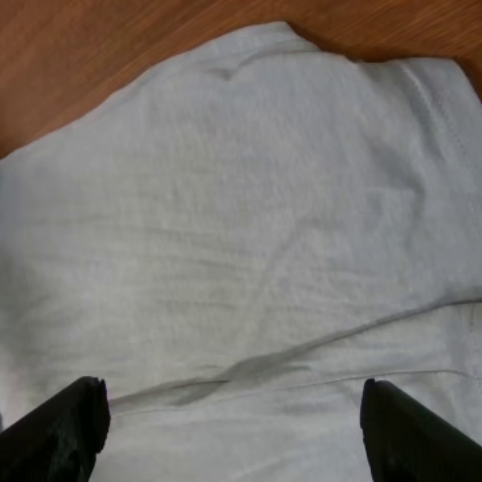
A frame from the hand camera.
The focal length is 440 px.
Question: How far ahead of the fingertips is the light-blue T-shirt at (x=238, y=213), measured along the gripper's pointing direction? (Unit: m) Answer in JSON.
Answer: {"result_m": 0.173}

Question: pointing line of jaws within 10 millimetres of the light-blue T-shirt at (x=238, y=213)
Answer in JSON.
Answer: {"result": false}

